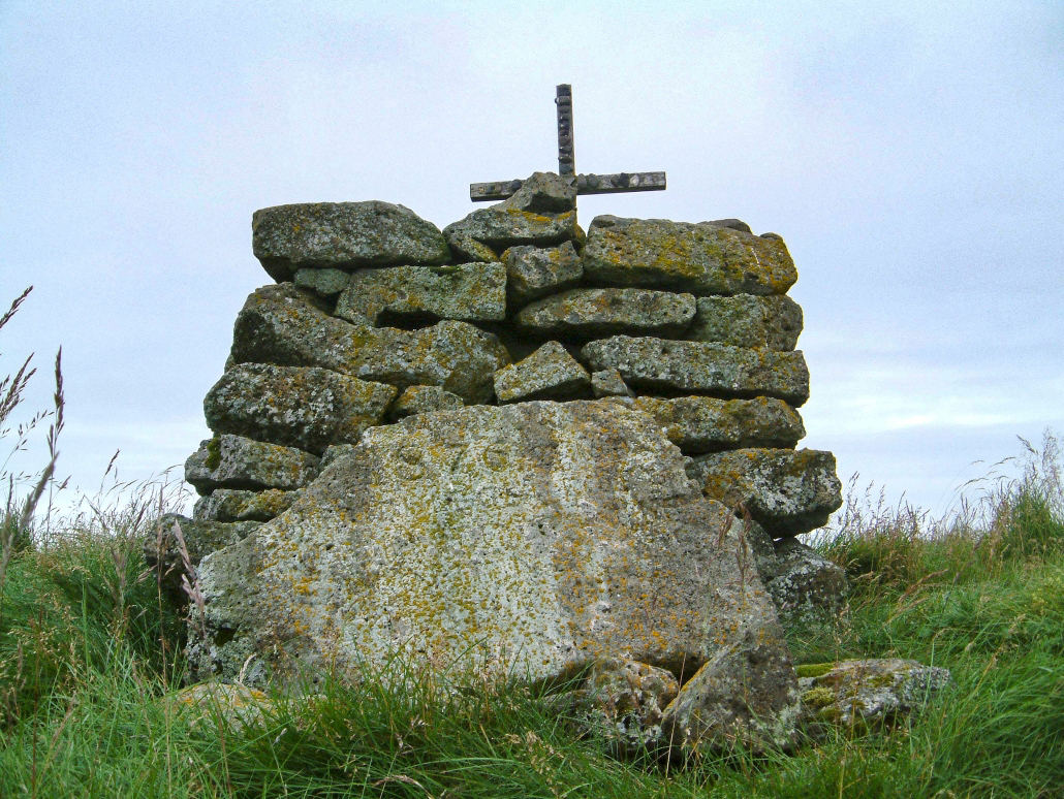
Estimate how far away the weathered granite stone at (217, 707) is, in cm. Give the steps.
Edges: (173, 702), (274, 709)
Actual size ≈ 30.1 cm
Apparent size = √((274 − 173)² + (709 − 702)²) = 101 px
Focal length ≈ 860 px
Depth = focal length × actual size ÷ apparent size = 860 × 30.1 ÷ 101 = 256.3 cm
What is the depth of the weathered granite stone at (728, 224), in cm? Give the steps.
Edges: (700, 222), (752, 232)
Actual size ≈ 31.5 cm
Apparent size = √((752 − 700)² + (232 − 222)²) = 53 px
Depth = focal length × actual size ÷ apparent size = 860 × 31.5 ÷ 53 = 511.1 cm
